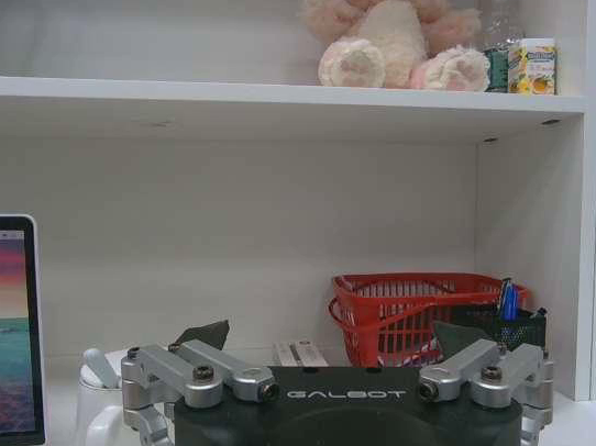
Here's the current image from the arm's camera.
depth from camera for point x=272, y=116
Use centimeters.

50.1 cm

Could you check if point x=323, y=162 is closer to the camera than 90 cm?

yes

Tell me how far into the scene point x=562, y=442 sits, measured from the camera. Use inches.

15.6 in

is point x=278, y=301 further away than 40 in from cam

no

